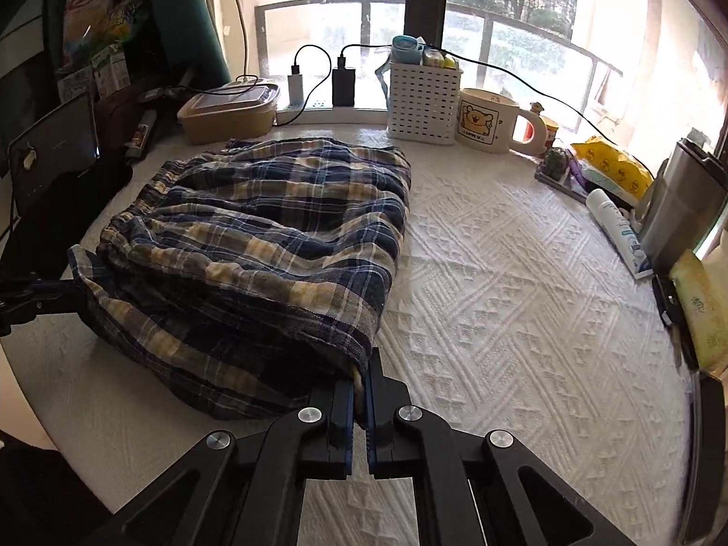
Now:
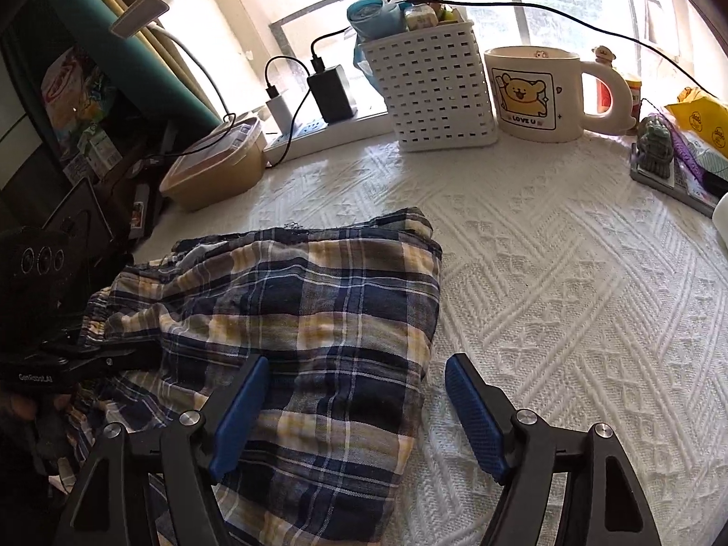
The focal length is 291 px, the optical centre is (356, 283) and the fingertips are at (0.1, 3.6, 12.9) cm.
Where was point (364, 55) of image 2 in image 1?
[390, 70]
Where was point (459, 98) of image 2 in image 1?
[439, 113]
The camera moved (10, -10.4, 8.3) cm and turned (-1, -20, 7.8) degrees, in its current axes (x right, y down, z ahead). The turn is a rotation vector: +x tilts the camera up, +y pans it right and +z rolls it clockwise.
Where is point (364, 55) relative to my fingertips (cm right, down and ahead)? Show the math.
Same point in image 1: (390, 70)
Lens distortion: significant, but it mostly cancels in the depth
Corrected for the turn = (390, 70) rotated by (1, 20, -7.8) degrees = (468, 32)
Shift in x = 468 - 364 = 104 px
Pixels from centre = 468 - 356 = 112 px
Depth = (focal length × move right - pixels from centre × move ahead) / shift = (291 × 10 - 112 × 8.3) / 104 = (2910 - 929.6) / 104 = 1980.4 / 104 = 19.0 cm
Right of the camera ≈ 0.7 cm
Down from the camera ≈ -19.3 cm
Offset = (right, down, depth) - fingertips = (0.7, -19.3, 19.0) - (0.1, 3.6, 12.9) = (0.6, -22.9, 6.1) cm
Would the fingertips close on that exact spot? no
